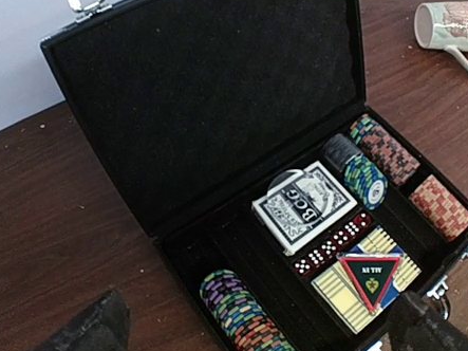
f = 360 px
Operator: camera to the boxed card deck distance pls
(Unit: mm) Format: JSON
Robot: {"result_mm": 346}
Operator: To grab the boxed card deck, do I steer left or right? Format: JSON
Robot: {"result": "right"}
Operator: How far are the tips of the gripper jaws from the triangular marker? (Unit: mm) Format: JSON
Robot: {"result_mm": 249}
